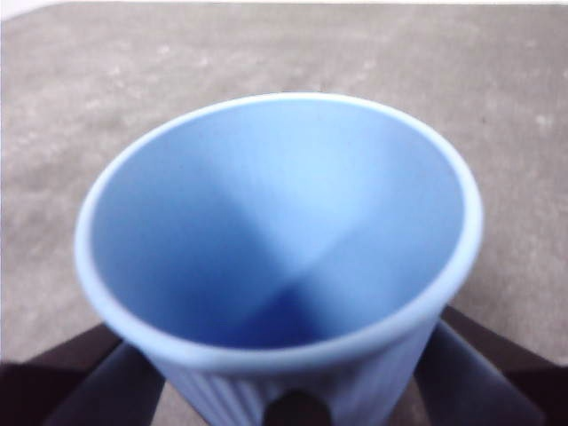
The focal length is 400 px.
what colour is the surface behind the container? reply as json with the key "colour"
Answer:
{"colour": "grey"}
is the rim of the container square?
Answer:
no, it's round
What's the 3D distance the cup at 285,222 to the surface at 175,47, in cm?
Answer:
Approximately 44.3 centimeters.
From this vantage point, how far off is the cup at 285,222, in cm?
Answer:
12.6 centimeters from the camera.
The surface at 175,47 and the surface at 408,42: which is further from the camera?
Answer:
Probably the surface at 175,47.
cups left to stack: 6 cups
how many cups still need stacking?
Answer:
there are 6 cups left to stack.
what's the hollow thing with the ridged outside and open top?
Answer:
it looks like a plastic cup.
